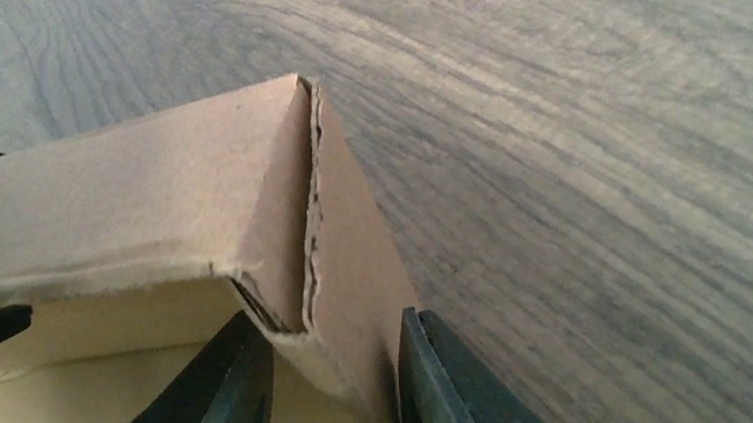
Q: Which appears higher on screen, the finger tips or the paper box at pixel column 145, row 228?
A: the paper box at pixel column 145, row 228
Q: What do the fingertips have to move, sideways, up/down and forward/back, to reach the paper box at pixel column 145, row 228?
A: left by 1.1 inches; up by 1.2 inches; back by 0.3 inches
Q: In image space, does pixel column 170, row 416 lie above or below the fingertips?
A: below
